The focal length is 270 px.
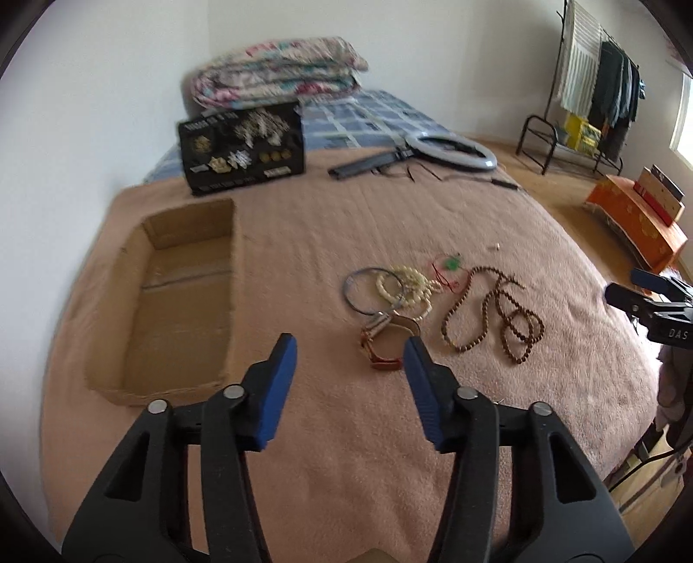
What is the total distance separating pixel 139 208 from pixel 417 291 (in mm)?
548

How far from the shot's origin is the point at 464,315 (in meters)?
0.283

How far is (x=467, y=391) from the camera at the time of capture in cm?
7.5

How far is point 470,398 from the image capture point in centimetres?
7.1

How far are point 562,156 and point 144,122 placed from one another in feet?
9.662

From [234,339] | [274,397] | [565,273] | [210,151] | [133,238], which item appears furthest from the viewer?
[210,151]

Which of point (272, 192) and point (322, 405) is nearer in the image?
point (322, 405)

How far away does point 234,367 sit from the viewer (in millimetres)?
187

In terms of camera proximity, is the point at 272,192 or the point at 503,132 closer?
the point at 272,192

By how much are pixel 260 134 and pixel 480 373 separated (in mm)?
488

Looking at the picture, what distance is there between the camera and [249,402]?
73mm

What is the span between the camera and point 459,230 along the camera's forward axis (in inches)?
15.17

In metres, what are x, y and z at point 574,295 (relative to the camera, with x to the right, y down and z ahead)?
(0.352, 0.034, 0.304)

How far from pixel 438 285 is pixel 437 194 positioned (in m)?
0.226

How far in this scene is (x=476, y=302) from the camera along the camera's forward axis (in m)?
0.295

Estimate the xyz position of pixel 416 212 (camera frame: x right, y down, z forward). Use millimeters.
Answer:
(109, -98, 413)

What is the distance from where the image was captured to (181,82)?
70.5 centimetres

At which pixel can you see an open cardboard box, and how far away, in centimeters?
[182,299], 27.7 centimeters
